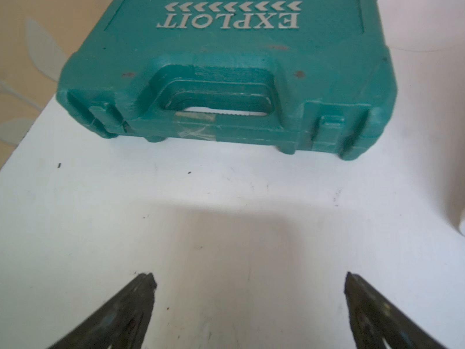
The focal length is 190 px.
### Which vertical adjustment, up or down in the camera picture, aims the jaws straight at the green tool case at pixel (291,63)?
1) down 2) up
2

### Would the green tool case at pixel (291,63) remain out ahead of the end effector after it moves 0.039 metres forward?
1) No 2) Yes
2

### Does the green tool case at pixel (291,63) appear on the left or right relative to the tool tip?
1) left 2) right
2

